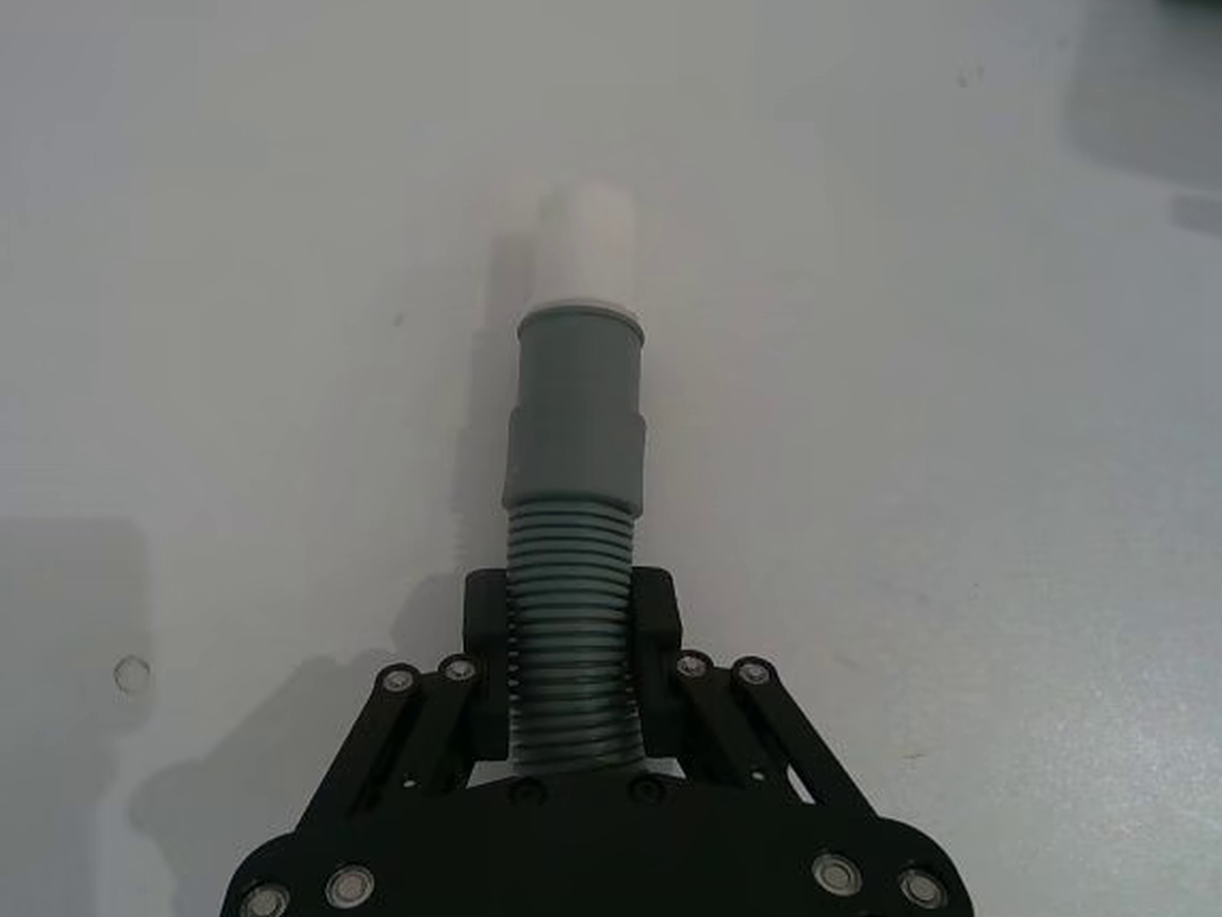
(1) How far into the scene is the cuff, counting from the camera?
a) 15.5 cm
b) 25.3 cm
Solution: a)
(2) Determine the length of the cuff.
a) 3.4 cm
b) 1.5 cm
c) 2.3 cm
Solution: a)
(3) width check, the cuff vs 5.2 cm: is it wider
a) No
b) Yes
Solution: a)
